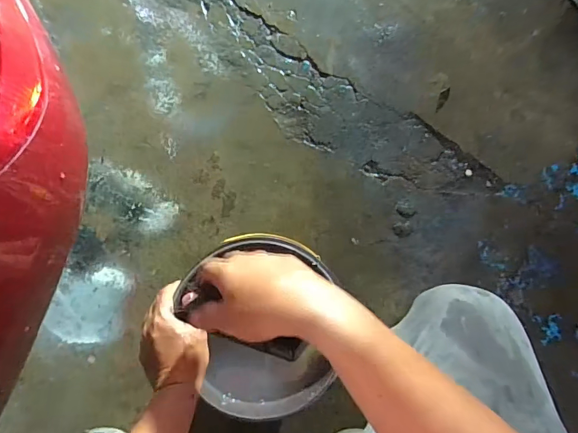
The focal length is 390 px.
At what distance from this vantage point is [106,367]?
720 millimetres

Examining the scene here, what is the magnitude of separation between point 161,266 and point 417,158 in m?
0.53

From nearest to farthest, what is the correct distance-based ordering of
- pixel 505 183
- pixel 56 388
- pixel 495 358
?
pixel 495 358 → pixel 56 388 → pixel 505 183

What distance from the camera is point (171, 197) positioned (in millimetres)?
736

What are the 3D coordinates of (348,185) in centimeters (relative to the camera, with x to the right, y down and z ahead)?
(11.5, -6.2, 75.3)

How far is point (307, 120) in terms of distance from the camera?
75.1 centimetres

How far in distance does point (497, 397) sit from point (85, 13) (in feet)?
2.91

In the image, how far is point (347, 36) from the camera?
2.518ft

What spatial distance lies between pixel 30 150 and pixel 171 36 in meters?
0.53

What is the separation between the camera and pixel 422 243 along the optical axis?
759 mm

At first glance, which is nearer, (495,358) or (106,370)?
(495,358)

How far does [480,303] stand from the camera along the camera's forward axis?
44.7 centimetres

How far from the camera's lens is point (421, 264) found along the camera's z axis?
0.76 meters

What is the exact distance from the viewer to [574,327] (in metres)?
0.76

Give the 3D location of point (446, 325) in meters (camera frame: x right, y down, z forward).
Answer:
(0.172, 0.118, 0.437)

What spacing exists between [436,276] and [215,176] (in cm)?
46.3

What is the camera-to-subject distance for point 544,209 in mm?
768

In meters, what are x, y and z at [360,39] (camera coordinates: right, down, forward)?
(0.143, -0.353, 0.767)

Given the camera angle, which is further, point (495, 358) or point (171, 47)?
point (171, 47)

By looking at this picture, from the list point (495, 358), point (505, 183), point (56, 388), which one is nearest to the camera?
point (495, 358)

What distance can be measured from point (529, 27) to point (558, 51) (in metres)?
0.12

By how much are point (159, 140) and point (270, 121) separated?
8.38 inches

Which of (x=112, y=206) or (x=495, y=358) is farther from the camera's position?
(x=112, y=206)
